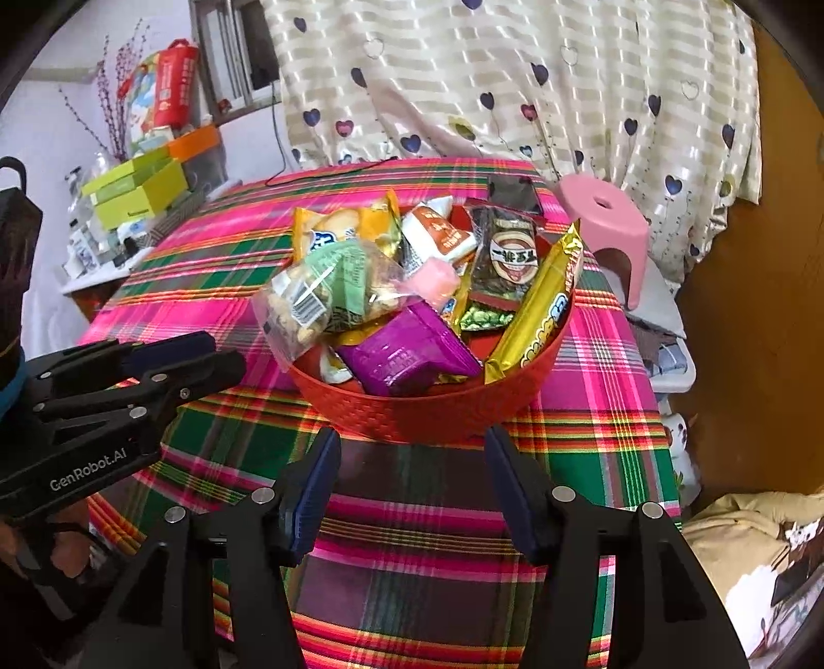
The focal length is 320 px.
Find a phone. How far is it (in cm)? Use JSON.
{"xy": [510, 191], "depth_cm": 40.8}
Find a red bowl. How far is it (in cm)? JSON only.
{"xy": [453, 412], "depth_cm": 14.9}
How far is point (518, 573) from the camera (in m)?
0.125
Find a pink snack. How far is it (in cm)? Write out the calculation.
Pixel: (399, 361)
Opposite edges: (363, 387), (454, 333)
Size in pixels = sqrt((454 - 363)^2 + (387 - 333)^2) = 106 px
Physical size ≈ 5.9 cm
Depth = focal length * physical size / size in pixels = 320 * 5.9 / 106 = 17.8 cm
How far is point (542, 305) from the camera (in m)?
0.168
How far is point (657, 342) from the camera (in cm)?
53.5
